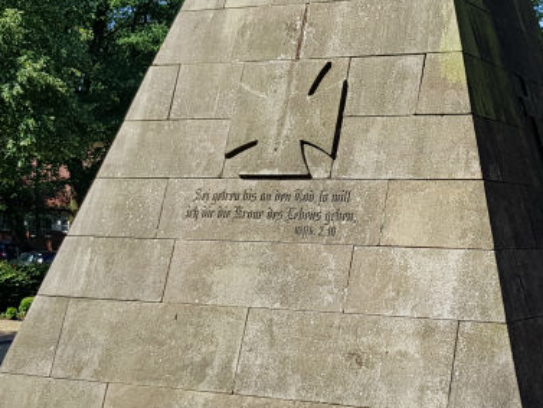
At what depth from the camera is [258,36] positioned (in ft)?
24.4

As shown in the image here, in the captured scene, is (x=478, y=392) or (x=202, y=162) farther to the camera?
(x=202, y=162)

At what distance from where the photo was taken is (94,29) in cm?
4048

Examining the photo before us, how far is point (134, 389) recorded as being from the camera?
682 centimetres

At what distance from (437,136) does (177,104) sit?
2.40m

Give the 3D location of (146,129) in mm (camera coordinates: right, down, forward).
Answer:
(-1043, -640, 7774)

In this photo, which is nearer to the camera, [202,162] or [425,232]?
[425,232]

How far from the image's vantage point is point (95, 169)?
136ft

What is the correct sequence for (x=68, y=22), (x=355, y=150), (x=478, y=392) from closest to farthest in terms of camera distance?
(x=478, y=392) → (x=355, y=150) → (x=68, y=22)

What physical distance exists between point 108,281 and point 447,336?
2.90 meters

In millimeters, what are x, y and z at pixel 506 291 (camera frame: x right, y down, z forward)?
(1575, 590, 5840)

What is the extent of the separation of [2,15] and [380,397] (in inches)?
1041

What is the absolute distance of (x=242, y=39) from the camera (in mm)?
7524

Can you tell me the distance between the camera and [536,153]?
7194mm

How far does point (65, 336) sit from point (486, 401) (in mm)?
3455

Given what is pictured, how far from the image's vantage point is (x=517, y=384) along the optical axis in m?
5.55

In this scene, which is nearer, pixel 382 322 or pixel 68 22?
pixel 382 322

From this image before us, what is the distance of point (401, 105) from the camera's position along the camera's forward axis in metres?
6.58

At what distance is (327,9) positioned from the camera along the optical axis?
23.6 feet

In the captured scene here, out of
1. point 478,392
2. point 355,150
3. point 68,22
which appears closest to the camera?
point 478,392

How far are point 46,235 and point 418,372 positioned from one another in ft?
189

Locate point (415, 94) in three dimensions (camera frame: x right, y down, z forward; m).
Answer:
(1.07, -0.81, 6.54)

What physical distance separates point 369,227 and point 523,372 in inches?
59.9
